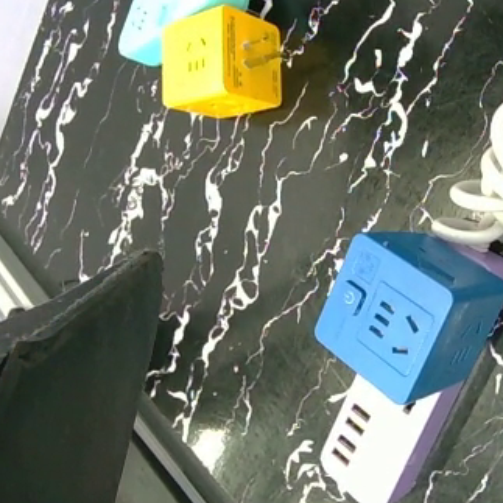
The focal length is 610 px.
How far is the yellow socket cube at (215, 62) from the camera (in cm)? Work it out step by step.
Physical size ~ 8.0 cm
Endpoints: (162, 62), (281, 62)
Size in the image = 281 - 162 = 119 px
Depth = focal length * physical size / size in the image = 610 * 8.0 / 119 = 41.0 cm
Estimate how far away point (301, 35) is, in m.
0.430
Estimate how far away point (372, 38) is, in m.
0.396
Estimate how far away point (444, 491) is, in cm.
34.9
